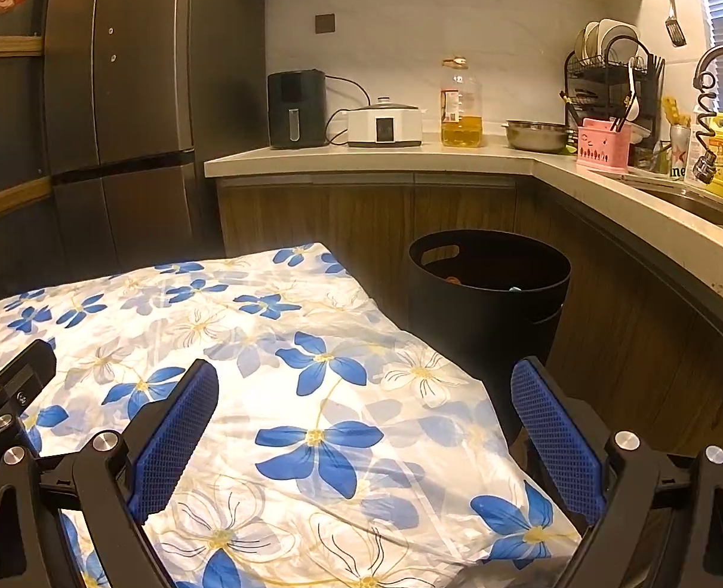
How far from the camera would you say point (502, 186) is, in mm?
Roughly 963 mm
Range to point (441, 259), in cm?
Roughly 58.7 cm
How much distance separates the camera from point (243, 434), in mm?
Roughly 303 mm
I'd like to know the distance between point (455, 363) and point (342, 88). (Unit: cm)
Roughly 134.2 cm
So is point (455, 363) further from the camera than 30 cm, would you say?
Yes
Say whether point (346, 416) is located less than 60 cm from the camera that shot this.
Yes
